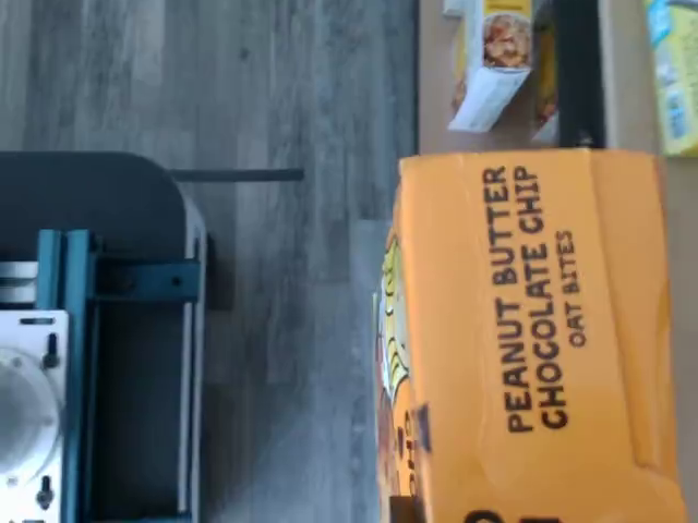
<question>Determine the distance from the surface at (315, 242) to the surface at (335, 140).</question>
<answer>165 mm</answer>
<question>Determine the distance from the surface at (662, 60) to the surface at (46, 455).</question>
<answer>543 mm</answer>
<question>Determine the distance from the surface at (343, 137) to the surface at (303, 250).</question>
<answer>187 mm</answer>
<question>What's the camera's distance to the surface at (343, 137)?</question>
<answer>1018 mm</answer>
